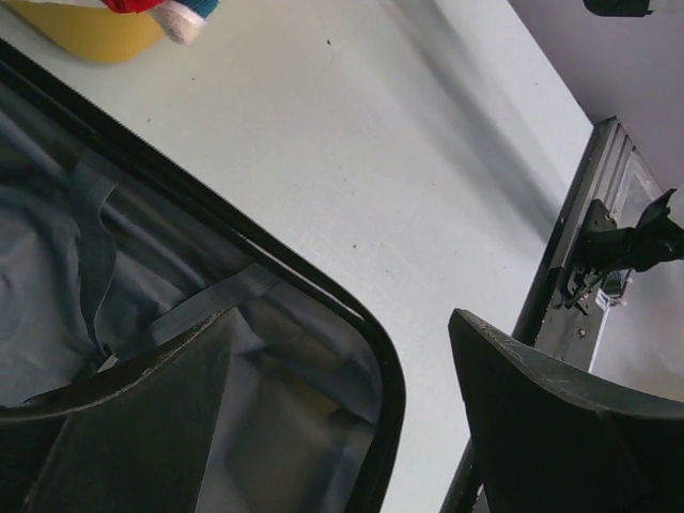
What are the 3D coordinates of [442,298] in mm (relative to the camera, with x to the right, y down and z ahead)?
(116, 46, 497)

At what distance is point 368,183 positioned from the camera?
0.464m

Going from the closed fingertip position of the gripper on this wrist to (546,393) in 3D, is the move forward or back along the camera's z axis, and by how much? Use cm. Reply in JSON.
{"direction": "back", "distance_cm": 7.2}

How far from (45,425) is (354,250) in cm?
38.6

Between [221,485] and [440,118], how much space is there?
475 millimetres

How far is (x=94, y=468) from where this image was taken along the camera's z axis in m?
0.070

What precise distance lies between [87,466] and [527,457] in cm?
8.2

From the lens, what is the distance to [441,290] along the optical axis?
1.633 ft

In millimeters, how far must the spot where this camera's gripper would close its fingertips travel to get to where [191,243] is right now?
170

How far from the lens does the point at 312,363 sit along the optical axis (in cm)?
33.4

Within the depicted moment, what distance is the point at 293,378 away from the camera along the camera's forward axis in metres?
0.348

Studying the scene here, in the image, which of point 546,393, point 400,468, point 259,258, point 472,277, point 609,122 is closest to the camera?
point 546,393

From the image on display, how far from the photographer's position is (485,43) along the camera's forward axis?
619mm

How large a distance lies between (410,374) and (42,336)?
0.336 m

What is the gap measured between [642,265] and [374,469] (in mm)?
527

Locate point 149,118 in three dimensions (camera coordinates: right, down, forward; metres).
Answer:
(-0.167, -0.121, 0.352)

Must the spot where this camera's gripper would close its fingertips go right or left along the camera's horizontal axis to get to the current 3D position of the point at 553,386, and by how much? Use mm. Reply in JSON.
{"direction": "right", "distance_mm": 42}

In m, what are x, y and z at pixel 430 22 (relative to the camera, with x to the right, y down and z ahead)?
(0.114, -0.320, 0.559)

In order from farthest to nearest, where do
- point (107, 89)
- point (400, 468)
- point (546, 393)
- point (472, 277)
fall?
point (472, 277)
point (400, 468)
point (107, 89)
point (546, 393)

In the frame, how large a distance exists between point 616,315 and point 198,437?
29.71 inches

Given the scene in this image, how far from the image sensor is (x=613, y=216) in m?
0.730

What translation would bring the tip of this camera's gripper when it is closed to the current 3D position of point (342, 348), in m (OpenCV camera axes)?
(-0.001, 0.049, 0.166)

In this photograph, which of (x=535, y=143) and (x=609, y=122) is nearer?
(x=535, y=143)

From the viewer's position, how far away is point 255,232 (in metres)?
0.258

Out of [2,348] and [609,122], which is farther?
[609,122]

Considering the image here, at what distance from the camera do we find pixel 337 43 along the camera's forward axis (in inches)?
18.54

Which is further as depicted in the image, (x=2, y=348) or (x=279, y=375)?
(x=279, y=375)
